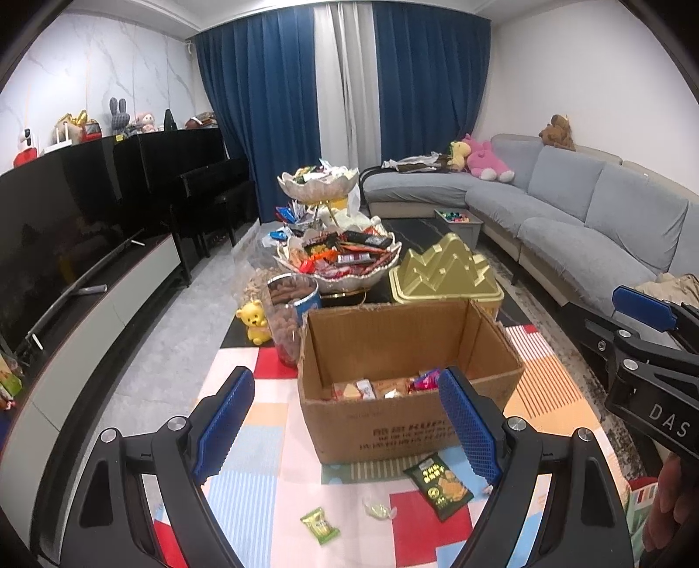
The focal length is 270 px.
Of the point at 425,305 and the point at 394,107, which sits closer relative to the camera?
the point at 425,305

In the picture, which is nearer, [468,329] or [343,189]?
[468,329]

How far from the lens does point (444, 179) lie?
5.930ft

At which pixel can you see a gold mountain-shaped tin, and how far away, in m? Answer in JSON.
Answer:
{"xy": [444, 272], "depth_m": 0.421}

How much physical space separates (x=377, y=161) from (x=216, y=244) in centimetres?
171.8

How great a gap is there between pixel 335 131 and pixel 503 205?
165.6 cm

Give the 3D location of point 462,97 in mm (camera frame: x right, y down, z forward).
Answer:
(1147, -1977, 1932)

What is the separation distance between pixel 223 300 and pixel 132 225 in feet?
2.77

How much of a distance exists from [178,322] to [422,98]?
2.76 meters

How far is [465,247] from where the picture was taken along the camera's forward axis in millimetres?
427

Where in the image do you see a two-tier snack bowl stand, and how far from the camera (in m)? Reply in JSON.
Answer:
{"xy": [338, 258], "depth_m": 0.537}

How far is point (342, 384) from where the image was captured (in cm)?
40.5

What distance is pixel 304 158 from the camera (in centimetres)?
228.4

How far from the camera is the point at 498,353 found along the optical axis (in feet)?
0.92

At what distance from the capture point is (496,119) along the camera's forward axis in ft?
6.83

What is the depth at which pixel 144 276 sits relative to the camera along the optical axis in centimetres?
112.9

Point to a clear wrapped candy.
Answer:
(376, 509)

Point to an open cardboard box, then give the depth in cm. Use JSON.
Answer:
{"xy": [393, 428], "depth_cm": 25.1}

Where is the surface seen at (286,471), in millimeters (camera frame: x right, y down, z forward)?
(-80, 233, 298)

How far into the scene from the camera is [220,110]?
1980mm

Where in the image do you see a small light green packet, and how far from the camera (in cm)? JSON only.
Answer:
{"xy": [320, 525], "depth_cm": 22.3}

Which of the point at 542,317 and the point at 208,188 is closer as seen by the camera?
the point at 542,317

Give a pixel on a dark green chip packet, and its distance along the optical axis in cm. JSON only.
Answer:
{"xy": [438, 479], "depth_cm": 26.2}
